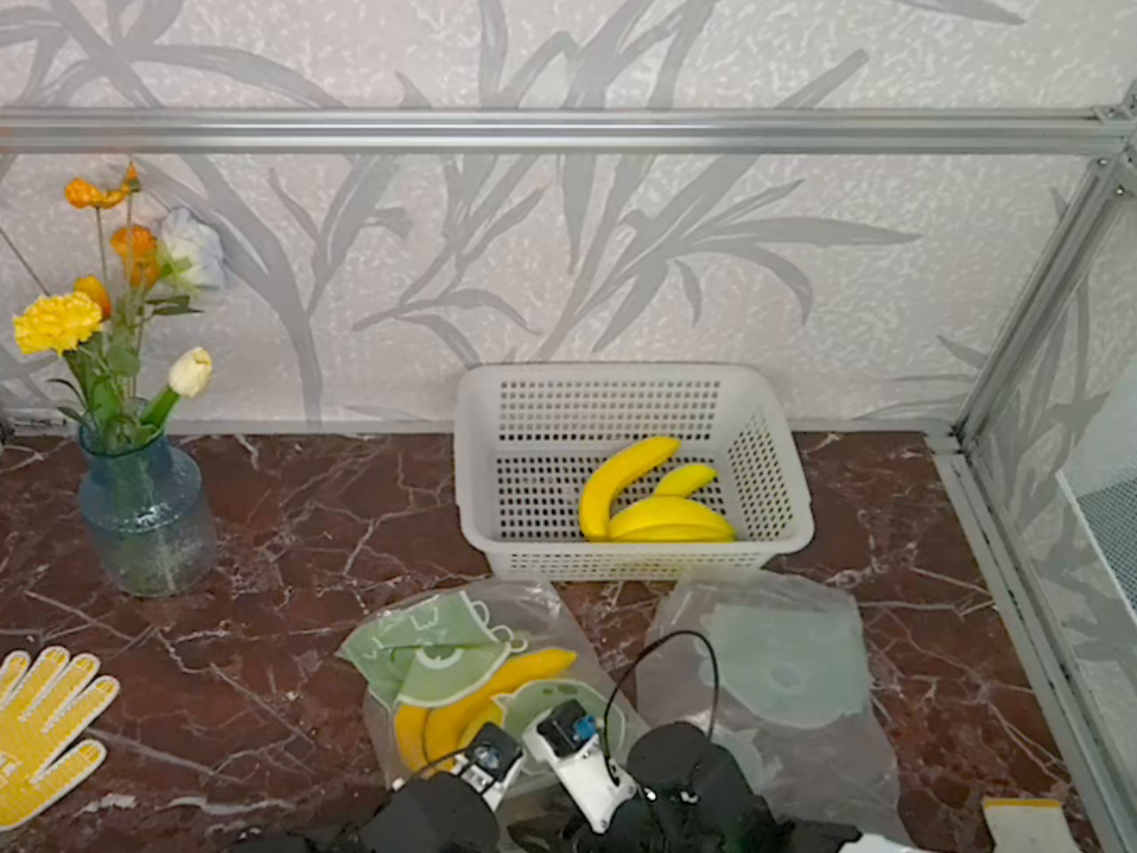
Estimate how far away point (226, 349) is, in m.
1.187
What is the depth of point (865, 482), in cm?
118.9
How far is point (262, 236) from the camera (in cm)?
107.2
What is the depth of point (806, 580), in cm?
101.4
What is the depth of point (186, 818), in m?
0.925
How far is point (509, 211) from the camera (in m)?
1.054
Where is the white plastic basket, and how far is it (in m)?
(534, 434), 1.200 m
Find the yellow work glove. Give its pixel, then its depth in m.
(20, 749), 0.959 m
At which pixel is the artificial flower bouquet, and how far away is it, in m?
(119, 388), 0.974 m
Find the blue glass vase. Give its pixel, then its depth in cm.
(149, 517), 100.3 cm
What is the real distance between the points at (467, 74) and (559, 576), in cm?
49.2
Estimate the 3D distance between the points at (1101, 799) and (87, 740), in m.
0.961
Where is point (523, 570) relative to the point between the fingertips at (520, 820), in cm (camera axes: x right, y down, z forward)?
1.7, -19.8, 17.9
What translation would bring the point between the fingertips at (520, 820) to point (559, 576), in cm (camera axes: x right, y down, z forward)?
5.6, -19.1, 20.5
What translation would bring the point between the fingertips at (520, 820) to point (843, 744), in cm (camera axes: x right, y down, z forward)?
31.4, -3.7, 11.5
